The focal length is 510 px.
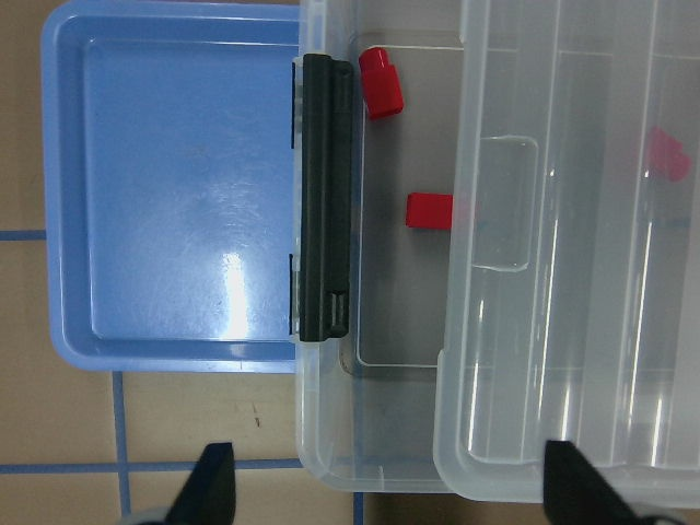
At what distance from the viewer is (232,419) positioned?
50.7 cm

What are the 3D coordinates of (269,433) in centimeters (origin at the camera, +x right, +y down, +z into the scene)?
(-8.6, 17.3, 51.0)

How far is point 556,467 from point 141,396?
1.509ft

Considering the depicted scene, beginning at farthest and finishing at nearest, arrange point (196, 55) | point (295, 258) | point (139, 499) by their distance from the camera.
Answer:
point (139, 499)
point (196, 55)
point (295, 258)

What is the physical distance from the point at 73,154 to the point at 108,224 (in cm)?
7.0

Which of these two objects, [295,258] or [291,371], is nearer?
[295,258]

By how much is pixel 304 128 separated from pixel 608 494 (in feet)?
0.847

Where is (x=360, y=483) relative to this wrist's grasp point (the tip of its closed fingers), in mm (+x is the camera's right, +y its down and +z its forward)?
(-8, 88, 173)

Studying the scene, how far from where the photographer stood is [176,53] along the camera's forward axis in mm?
471

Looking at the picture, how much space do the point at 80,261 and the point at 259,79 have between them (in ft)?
0.794

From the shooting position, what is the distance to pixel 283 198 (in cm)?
48.5

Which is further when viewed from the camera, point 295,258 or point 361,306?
point 361,306

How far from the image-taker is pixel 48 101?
45.2cm

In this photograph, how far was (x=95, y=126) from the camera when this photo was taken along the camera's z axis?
1.560ft

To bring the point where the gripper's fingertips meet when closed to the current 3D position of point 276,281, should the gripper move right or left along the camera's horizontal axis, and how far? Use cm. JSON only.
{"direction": "left", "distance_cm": 8.8}

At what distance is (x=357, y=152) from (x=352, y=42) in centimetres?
10.2

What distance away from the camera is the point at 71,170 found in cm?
46.6

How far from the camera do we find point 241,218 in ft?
1.595

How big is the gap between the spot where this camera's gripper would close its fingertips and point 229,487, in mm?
51

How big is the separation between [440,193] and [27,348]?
1.416 ft

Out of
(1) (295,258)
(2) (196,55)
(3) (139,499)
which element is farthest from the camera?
(3) (139,499)

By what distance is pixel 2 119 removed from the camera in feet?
1.555

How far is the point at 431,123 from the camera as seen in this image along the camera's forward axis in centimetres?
48.0

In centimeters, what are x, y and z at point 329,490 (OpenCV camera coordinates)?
(-2.5, 23.4, 51.7)

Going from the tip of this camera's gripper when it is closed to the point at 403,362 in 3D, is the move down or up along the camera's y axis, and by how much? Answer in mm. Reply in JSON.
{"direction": "down", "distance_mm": 41}

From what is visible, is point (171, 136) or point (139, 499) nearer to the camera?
point (171, 136)

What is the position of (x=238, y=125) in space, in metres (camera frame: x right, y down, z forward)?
(-0.109, -0.129, 0.478)
